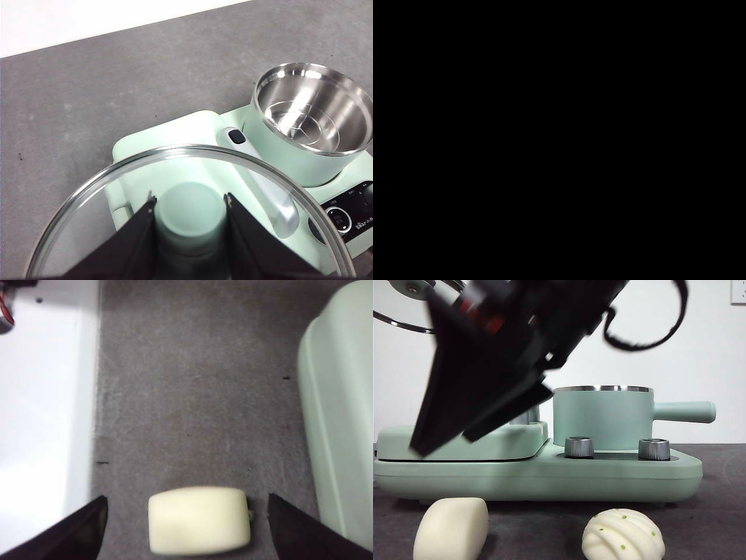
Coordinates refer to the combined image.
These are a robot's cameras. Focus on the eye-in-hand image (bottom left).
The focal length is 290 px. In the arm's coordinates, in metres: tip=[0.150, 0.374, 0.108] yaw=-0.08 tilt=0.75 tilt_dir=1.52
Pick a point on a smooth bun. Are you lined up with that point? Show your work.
Smooth bun: pixel (199, 520)
Going straight down, the gripper lands at: (190, 515)
Error right in the picture ~ 0.005 m
Error up in the picture ~ -0.003 m
Picture right, in the arm's axes = (cos(yaw), sin(yaw)) = (cos(-0.08), sin(-0.08)) = (0.997, -0.080)
Picture up, in the arm's axes = (-sin(yaw), cos(yaw)) = (0.080, 0.997)
Move = error right * picture right + error up * picture up = 0.005 * (0.997, -0.080) + (-0.003) * (0.080, 0.997) = (0.005, -0.003) m
Target = tip + move = (0.150, 0.374) + (0.005, -0.003) = (0.155, 0.371) m
Distance to move = sqrt(0.005**2 + (-0.003)**2) = 0.006 m
Lined up (within 0.02 m)? 0.006 < 0.02, so yes
